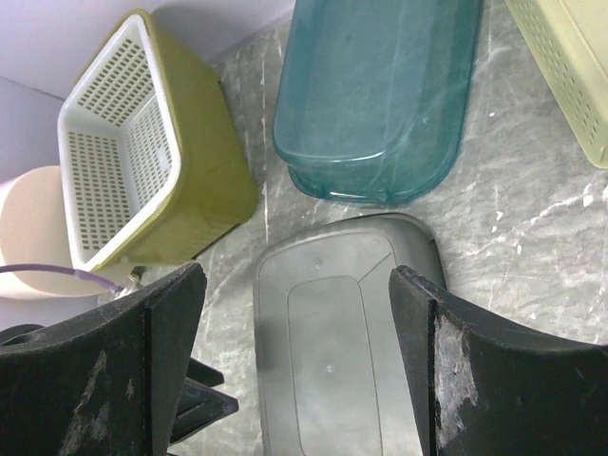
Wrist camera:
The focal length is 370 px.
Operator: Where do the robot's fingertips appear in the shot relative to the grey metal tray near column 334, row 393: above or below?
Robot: above
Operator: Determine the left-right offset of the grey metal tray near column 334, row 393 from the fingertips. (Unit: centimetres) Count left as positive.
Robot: -2.9
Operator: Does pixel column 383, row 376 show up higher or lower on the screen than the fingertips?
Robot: lower
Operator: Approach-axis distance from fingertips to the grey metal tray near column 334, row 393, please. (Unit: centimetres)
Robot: 3.4
